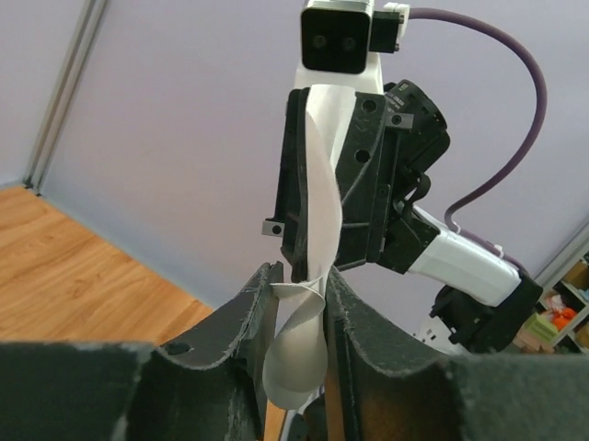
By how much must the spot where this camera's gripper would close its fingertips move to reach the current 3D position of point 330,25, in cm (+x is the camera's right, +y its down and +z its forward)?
(2.0, -13.4, 8.5)

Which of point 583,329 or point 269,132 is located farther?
point 583,329

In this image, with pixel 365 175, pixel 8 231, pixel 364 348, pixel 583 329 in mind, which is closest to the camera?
pixel 364 348

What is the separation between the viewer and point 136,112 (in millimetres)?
831

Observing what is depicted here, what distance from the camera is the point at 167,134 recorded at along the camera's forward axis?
32.85 inches

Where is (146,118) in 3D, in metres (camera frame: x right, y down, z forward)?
(-0.307, -0.213, 0.831)

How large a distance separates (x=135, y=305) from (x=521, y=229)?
0.75 metres

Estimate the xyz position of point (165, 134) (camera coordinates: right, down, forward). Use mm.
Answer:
(-270, -180, 835)

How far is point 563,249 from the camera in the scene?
748 millimetres

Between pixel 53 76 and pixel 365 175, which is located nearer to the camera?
pixel 365 175

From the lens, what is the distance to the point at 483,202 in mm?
753

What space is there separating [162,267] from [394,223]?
0.71m

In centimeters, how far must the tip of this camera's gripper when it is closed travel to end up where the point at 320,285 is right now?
1.9

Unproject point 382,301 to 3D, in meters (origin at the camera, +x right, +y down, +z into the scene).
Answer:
(0.192, 0.178, 0.863)

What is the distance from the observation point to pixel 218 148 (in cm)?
82.5

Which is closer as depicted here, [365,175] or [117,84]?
[365,175]

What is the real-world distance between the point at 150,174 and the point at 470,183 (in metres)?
0.66

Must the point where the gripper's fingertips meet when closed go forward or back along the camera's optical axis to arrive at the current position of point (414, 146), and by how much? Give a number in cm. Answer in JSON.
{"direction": "forward", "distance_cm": 16.6}

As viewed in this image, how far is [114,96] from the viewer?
0.83 m

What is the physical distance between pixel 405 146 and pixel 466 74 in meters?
0.48

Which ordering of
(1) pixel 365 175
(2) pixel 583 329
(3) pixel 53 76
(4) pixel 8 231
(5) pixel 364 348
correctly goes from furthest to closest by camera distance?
(2) pixel 583 329 → (3) pixel 53 76 → (4) pixel 8 231 → (1) pixel 365 175 → (5) pixel 364 348

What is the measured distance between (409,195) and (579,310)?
4.95 metres

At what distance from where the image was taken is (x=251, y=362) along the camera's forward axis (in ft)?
0.29

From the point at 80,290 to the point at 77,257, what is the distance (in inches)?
3.58

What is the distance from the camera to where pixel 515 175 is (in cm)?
72.8

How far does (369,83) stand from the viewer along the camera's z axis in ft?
0.82

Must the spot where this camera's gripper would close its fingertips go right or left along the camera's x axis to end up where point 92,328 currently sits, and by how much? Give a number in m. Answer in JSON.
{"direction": "left", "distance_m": 0.329}
